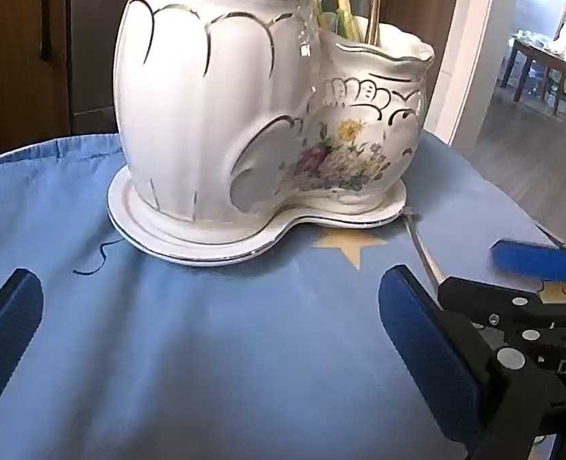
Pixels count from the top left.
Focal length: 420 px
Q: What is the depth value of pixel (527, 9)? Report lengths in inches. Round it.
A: The depth is 107 inches.
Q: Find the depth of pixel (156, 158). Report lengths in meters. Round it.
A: 0.17 meters from the camera.
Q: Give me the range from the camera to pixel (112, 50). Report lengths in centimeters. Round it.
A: Roughly 46 centimeters.
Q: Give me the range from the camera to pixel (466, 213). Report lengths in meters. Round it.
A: Estimated at 0.31 meters.
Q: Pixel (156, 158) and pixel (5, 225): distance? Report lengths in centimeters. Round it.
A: About 10 centimeters, straight-line.
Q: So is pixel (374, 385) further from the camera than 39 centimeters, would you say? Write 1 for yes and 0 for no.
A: 0
